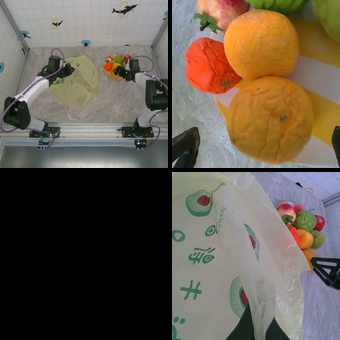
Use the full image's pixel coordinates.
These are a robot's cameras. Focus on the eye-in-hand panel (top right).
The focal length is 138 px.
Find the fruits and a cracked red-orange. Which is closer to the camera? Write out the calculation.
Fruits: pixel (261, 42), depth ≈ 9.3 cm
Cracked red-orange: pixel (209, 66), depth ≈ 13.0 cm
Compare the depths: 9.3 < 13.0
Closer to the camera: fruits
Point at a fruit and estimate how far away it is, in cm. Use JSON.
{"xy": [271, 120], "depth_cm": 8.6}
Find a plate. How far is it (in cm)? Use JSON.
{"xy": [335, 84], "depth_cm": 11.9}
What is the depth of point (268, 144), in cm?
8.5
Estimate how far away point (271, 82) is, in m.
0.095
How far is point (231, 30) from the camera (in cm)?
10.1
